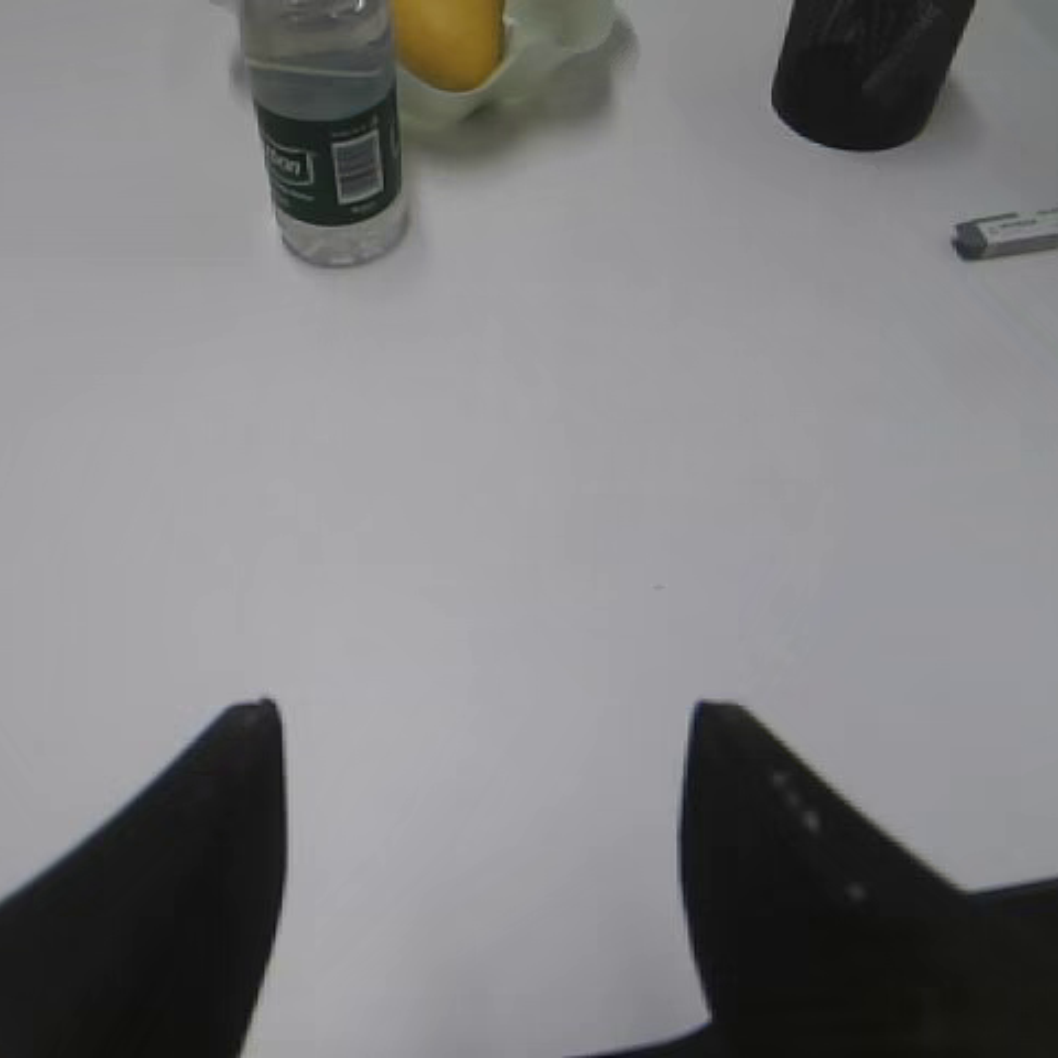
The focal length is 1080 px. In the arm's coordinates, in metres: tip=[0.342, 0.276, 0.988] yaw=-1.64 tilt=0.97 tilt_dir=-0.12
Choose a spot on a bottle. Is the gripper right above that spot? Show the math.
Bottle: pixel (320, 65)
Spot straight below the gripper: below the picture
Offset right in the picture ≈ -0.049 m
Offset up in the picture ≈ 0.310 m
Picture right, in the arm's axes = (cos(yaw), sin(yaw)) = (cos(-1.64), sin(-1.64)) = (-0.069, -0.998)
Picture up, in the arm's axes = (-sin(yaw), cos(yaw)) = (0.998, -0.069)
Move = offset right · picture right + offset up · picture up = -0.049 · (-0.069, -0.998) + 0.310 · (0.998, -0.069) = (0.313, 0.028) m
Goal = tip + move = (0.342, 0.276) + (0.313, 0.028) = (0.655, 0.304) m
Distance to move = √(0.313² + 0.028²) = 0.314 m
Lined up (within 0.02 m)? 0.314 ≥ 0.02, so no
